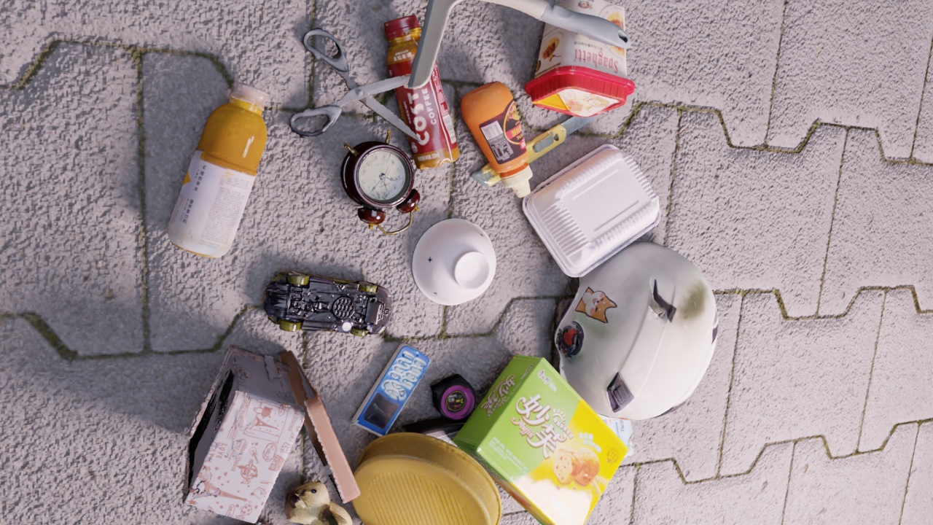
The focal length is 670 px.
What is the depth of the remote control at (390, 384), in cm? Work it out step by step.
Edges: (417, 349), (366, 430)
Physical size across the view ~ 12.6 cm
Size in the image = sqrt((417 - 366)**2 + (430 - 349)**2) = 96 px
Depth = focal length * physical size / size in the image = 670 * 12.6 / 96 = 87.9 cm
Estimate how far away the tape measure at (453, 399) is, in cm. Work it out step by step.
Edges: (454, 373), (454, 420)
Physical size across the view ~ 6.4 cm
Size in the image = 420 - 373 = 47 px
Depth = focal length * physical size / size in the image = 670 * 6.4 / 47 = 91.2 cm
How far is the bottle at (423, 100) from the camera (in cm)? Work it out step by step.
Edges: (398, 18), (439, 166)
Physical size across the view ~ 18.4 cm
Size in the image = sqrt((439 - 398)**2 + (166 - 18)**2) = 154 px
Depth = focal length * physical size / size in the image = 670 * 18.4 / 154 = 80.1 cm
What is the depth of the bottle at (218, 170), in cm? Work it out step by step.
Edges: (251, 86), (192, 253)
Physical size across the view ~ 19.2 cm
Size in the image = sqrt((251 - 192)**2 + (253 - 86)**2) = 177 px
Depth = focal length * physical size / size in the image = 670 * 19.2 / 177 = 72.7 cm
